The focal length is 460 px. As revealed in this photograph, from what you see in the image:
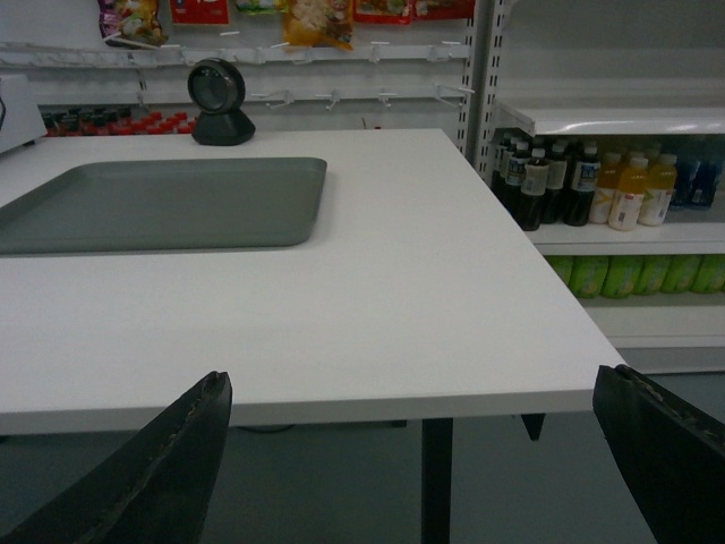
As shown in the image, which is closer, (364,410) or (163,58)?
(364,410)

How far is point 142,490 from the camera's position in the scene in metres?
0.067

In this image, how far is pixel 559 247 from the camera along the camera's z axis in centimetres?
113.7

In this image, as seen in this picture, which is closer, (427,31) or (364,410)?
(364,410)

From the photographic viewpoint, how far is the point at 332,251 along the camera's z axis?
438 mm

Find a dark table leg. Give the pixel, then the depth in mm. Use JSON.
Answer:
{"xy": [436, 482], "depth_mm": 616}

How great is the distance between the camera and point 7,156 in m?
0.742

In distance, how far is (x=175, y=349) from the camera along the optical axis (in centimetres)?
31.0

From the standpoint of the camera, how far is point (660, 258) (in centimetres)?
131.8

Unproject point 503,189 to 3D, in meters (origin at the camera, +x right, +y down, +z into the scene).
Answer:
(0.373, -0.249, 1.275)

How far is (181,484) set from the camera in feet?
0.256

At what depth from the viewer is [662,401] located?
84 millimetres

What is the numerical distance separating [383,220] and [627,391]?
424mm

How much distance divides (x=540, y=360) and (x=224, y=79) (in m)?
0.680

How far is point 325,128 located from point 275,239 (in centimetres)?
96.8

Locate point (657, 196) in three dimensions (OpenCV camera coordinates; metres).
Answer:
(0.747, -0.213, 1.175)

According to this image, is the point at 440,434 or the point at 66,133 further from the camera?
the point at 66,133

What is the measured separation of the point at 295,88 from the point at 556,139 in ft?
2.381
